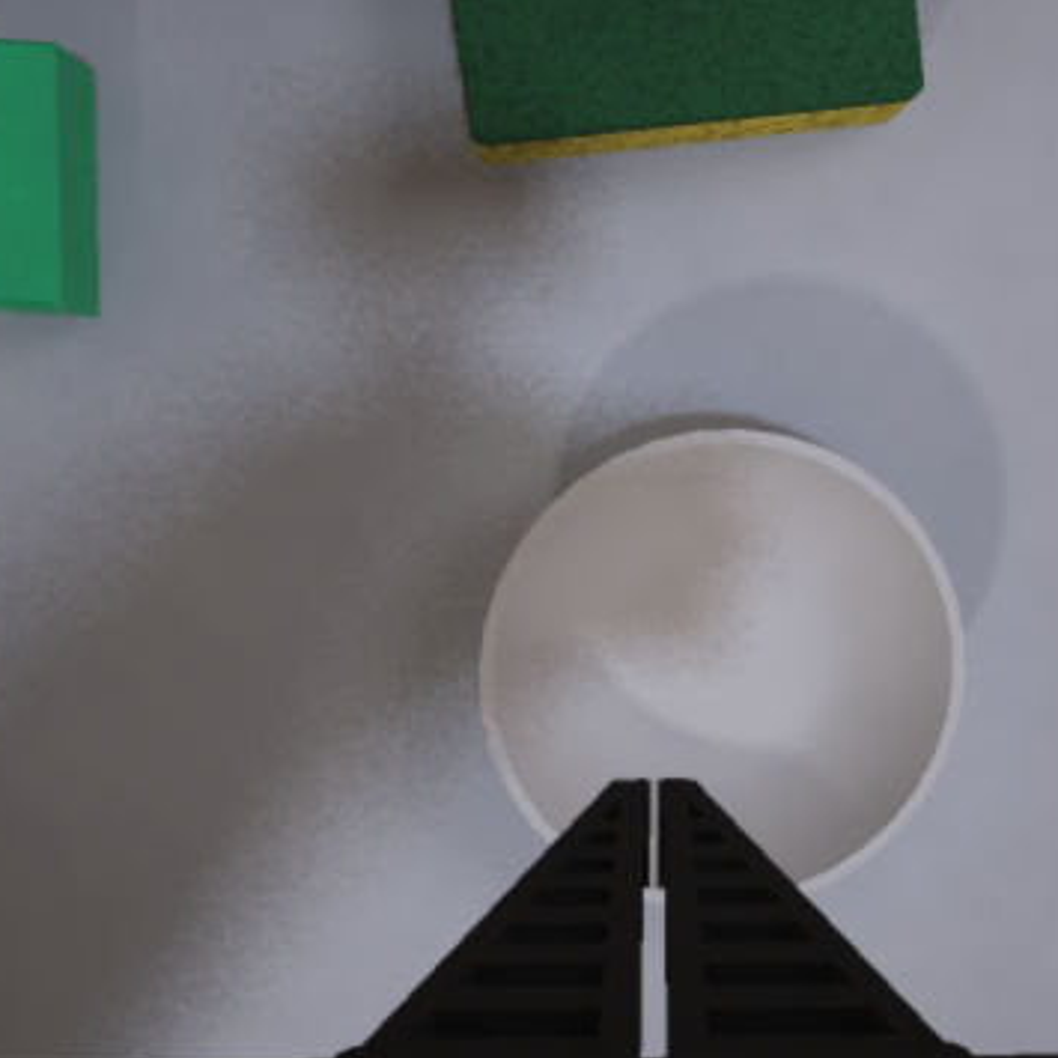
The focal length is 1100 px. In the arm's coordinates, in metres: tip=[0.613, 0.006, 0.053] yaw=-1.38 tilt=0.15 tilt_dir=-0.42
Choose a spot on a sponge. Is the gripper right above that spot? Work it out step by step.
Sponge: at (678, 55)
Where the gripper would land: (607, 616)
Error right in the picture ~ 0.016 m
Error up in the picture ~ 0.127 m
Picture right, in the arm's axes = (cos(yaw), sin(yaw)) = (cos(-1.38), sin(-1.38)) = (0.190, -0.982)
Picture up, in the arm's axes = (-sin(yaw), cos(yaw)) = (0.982, 0.190)
Move = error right * picture right + error up * picture up = 0.016 * (0.190, -0.982) + 0.127 * (0.982, 0.190) = (0.128, 0.008) m
Target = tip + move = (0.613, 0.006) + (0.128, 0.008) = (0.741, 0.014) m
Length of the move = sqrt(0.128**2 + 0.008**2) = 0.128 m
Lined up (within 0.02 m)? 0.128 >= 0.02, so no
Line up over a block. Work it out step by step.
Block: at (13, 177)
Where the gripper would land: (607, 616)
Error right in the picture ~ -0.124 m
Error up in the picture ~ 0.099 m
Picture right, in the arm's axes = (cos(yaw), sin(yaw)) = (cos(-1.38), sin(-1.38)) = (0.190, -0.982)
Picture up, in the arm's axes = (-sin(yaw), cos(yaw)) = (0.982, 0.190)
Move = error right * picture right + error up * picture up = -0.124 * (0.190, -0.982) + 0.099 * (0.982, 0.190) = (0.074, 0.141) m
Target = tip + move = (0.613, 0.006) + (0.074, 0.141) = (0.687, 0.147) m
Length of the move = sqrt(0.074**2 + 0.141**2) = 0.159 m
Already lined up (within 0.02 m)? 0.159 >= 0.02, so no
